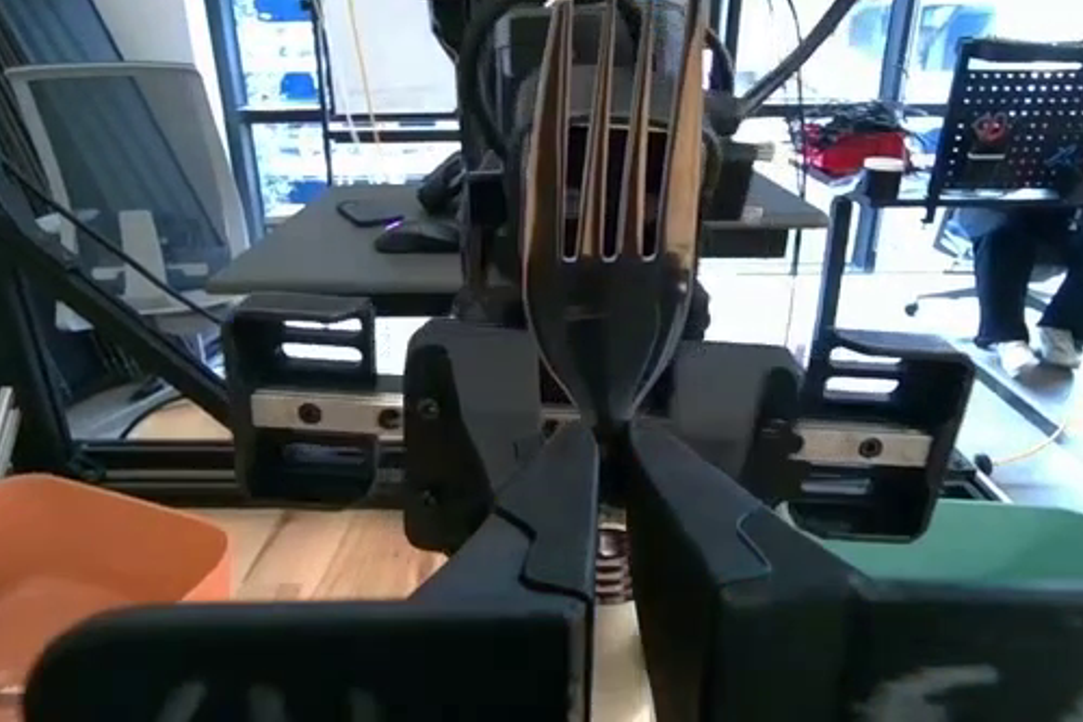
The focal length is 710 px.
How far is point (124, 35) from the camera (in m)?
2.919
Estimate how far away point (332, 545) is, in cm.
51.6
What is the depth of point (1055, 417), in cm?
235.5
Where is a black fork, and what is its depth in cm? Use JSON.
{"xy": [607, 254], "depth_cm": 10.7}
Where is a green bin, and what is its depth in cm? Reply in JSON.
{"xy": [988, 545], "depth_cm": 42.8}
